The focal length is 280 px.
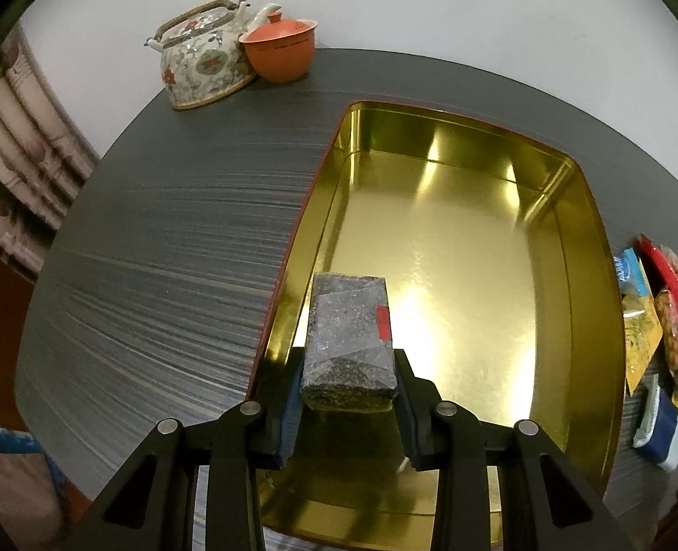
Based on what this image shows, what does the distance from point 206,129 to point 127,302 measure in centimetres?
18.8

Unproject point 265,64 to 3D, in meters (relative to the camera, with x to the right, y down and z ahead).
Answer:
(-0.082, -0.231, 0.237)

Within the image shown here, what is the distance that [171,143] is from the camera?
9.41 inches

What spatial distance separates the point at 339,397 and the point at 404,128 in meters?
0.172

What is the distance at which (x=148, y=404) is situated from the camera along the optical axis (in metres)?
0.132

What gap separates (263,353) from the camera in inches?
3.97

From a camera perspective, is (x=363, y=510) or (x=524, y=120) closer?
(x=363, y=510)

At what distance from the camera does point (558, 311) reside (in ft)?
0.465

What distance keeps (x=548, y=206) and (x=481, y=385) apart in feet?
0.501

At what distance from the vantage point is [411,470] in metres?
0.114

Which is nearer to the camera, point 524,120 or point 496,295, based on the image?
point 496,295

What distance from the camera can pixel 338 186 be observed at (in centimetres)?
18.4

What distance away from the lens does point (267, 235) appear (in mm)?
177

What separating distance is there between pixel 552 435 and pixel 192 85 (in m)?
0.451

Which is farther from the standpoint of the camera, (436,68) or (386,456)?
(436,68)

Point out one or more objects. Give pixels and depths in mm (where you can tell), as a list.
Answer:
- dark sesame brick packet [349,338]: 103 mm
- open gold tin [592,293]
- orange lidded cup [280,49]: 218 mm
- flowered teapot [205,56]

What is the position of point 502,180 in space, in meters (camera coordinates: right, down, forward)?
(0.128, -0.076, 0.186)

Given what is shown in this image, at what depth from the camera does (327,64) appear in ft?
0.949
